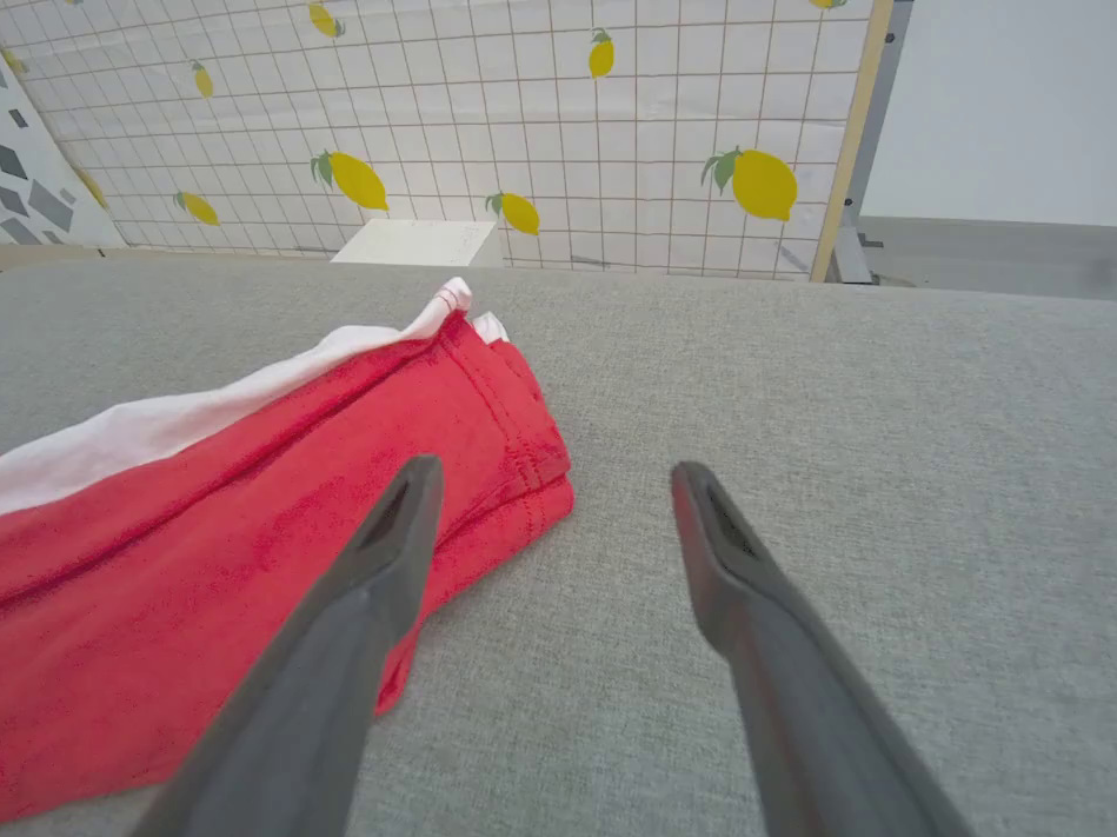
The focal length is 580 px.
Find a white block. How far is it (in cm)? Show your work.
Location: (391, 243)
Edges: (349, 241), (500, 244)
Span in the image = sqrt((500 - 349)^2 + (244 - 241)^2) = 151 px
True span: about 23.3 cm
Distance = focal length * true span / span in the image = 580 * 23.3 / 151 = 89.5 cm
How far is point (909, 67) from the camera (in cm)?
73.7
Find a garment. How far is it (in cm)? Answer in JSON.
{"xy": [41, 602], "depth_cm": 19.4}
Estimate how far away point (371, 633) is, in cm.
7.7
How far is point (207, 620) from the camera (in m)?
0.183
